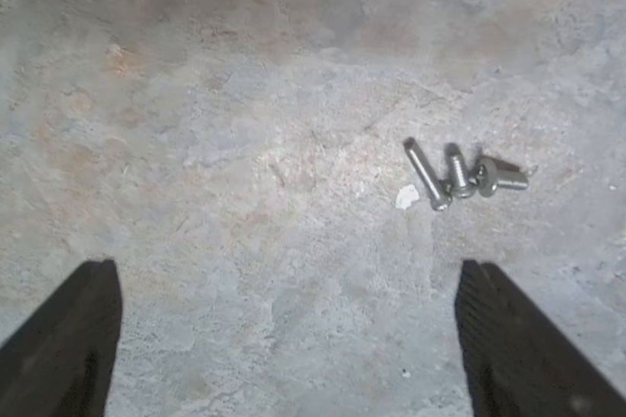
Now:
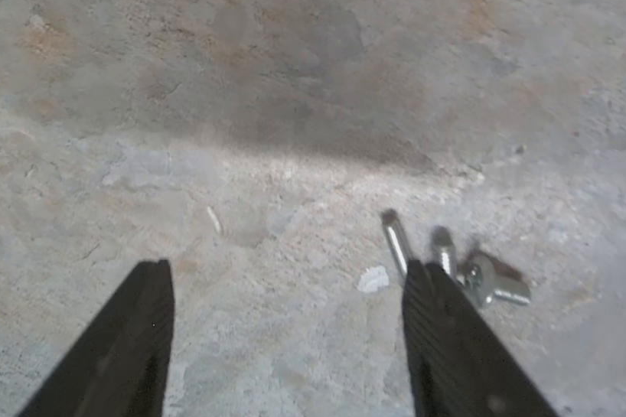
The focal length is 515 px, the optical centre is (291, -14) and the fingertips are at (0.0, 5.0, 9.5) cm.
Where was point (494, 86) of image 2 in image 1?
[469, 25]
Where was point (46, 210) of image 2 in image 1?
[142, 197]
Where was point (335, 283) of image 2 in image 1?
[377, 206]
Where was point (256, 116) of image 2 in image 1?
[294, 86]
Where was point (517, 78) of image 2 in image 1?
[485, 15]
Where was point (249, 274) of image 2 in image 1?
[310, 214]
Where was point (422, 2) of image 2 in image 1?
out of view
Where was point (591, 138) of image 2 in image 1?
[548, 50]
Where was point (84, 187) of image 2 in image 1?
[169, 171]
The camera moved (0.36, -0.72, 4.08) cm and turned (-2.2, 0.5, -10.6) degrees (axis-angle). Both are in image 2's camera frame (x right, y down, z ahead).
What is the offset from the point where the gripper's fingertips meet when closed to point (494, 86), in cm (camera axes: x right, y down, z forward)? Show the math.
Same point in image 1: (469, 25)
Lens distortion: small
With the camera's turn undone = (469, 25) rotated by (2.2, -0.5, 10.6) degrees = (455, 37)
Disparity in y = 37 - 86 = -49 px
Pixels from centre = 37 - (-14) = 51 px
Depth = (focal length * move down - pixels from centre * move ahead) / disparity = (515 * (-0.72) - 51 * 4.08) / (-49) = (-370.8 - 208.08) / (-49) = -578.88 / (-49) = 11.8 cm
Right of the camera: about 4.7 cm
Down from the camera: about 2.1 cm
Offset = (right, down, depth) - fingertips = (4.7, 2.1, 11.8) - (0.0, 5.0, 9.5) = (4.7, -2.9, 2.3) cm
Would closing now pinch that exact spot? no
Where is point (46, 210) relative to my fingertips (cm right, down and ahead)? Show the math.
Same point in image 1: (142, 197)
Lens distortion: small
With the camera's turn undone = (142, 197) rotated by (2.2, -0.5, 10.6) degrees = (105, 144)
Disparity in y = 144 - 210 = -66 px
Pixels from centre = 144 - (-14) = 158 px
Depth = (focal length * move down - pixels from centre * move ahead) / disparity = (515 * (-0.72) - 158 * 4.08) / (-66) = (-370.8 - 644.64) / (-66) = -1015.44 / (-66) = 15.4 cm
Right of the camera: about -7.4 cm
Down from the camera: about 6.3 cm
Offset = (right, down, depth) - fingertips = (-7.4, 6.3, 15.4) - (0.0, 5.0, 9.5) = (-7.4, 1.3, 5.9) cm
Would closing now pinch that exact spot? no
